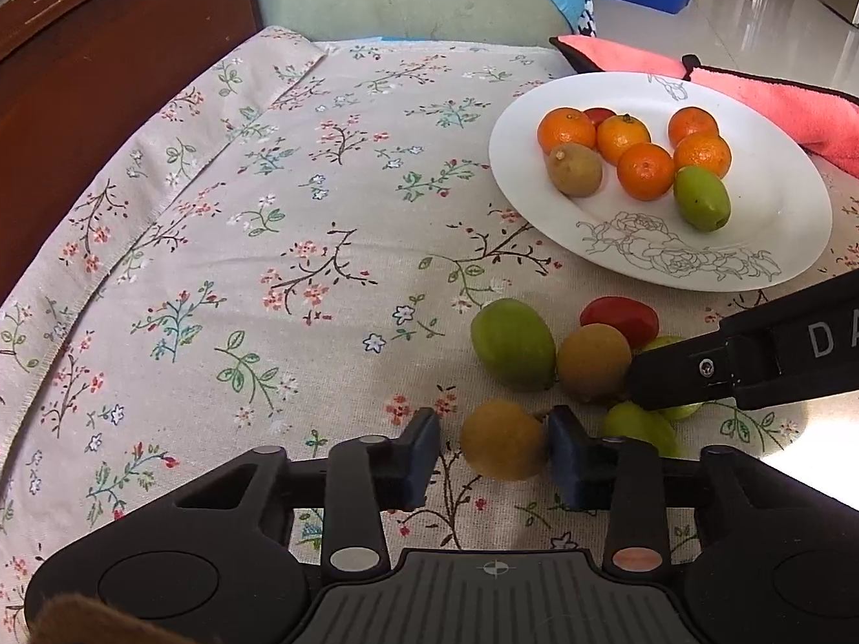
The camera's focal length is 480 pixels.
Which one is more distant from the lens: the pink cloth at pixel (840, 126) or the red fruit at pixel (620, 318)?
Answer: pink cloth
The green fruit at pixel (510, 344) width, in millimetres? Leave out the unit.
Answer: 26
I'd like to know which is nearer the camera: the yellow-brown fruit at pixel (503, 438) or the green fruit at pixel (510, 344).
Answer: yellow-brown fruit
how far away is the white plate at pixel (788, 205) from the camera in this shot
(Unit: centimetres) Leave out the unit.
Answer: 23.8
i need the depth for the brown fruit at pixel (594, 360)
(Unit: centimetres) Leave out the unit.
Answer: 16.1
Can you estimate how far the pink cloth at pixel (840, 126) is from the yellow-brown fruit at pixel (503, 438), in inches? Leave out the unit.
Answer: 13.0
